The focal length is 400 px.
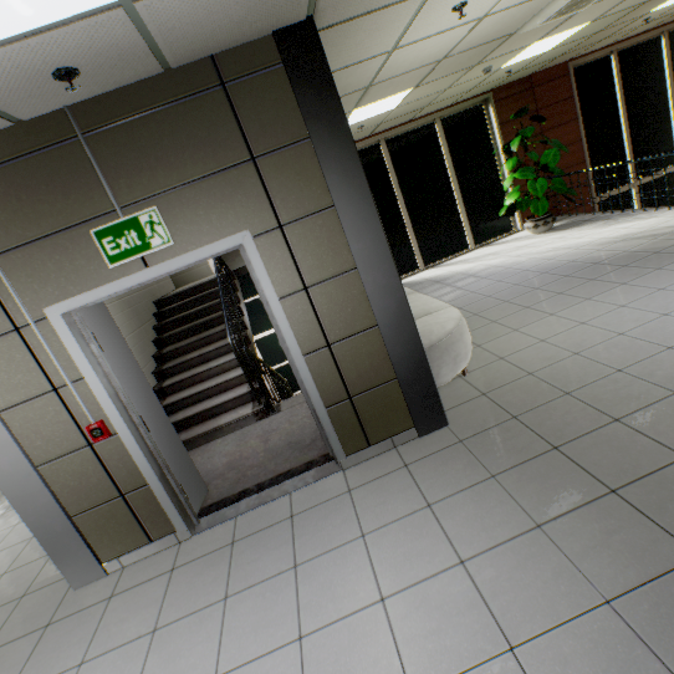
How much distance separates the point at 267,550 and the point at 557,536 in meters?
1.95

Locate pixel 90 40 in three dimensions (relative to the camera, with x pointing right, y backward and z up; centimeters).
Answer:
(-126, -200, 151)

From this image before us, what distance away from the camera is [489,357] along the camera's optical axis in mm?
4428

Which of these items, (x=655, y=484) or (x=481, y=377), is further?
(x=481, y=377)

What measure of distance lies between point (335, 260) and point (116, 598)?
3.08 metres

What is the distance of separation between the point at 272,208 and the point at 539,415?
2.66 meters

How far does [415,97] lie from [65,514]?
7216mm

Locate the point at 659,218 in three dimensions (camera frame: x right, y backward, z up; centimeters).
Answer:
(554, -673, 205)

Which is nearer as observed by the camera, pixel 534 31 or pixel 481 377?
pixel 481 377

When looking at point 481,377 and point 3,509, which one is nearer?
point 481,377

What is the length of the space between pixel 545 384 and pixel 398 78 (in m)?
4.11

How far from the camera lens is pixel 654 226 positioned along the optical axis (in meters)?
6.41

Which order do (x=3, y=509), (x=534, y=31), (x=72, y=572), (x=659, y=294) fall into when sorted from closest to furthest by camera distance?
1. (x=72, y=572)
2. (x=659, y=294)
3. (x=534, y=31)
4. (x=3, y=509)

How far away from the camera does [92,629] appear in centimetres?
291

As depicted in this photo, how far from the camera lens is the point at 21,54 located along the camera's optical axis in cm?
191

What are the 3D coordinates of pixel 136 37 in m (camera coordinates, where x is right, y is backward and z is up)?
(-1.09, -2.12, 1.62)

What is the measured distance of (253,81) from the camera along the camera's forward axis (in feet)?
8.81

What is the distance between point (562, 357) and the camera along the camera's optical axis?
3881 millimetres

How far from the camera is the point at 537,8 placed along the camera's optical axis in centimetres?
426

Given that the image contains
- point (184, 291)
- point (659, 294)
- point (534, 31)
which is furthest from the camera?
point (184, 291)

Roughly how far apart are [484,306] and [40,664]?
5.91m

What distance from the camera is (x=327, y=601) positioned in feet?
7.92

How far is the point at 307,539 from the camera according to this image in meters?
2.93
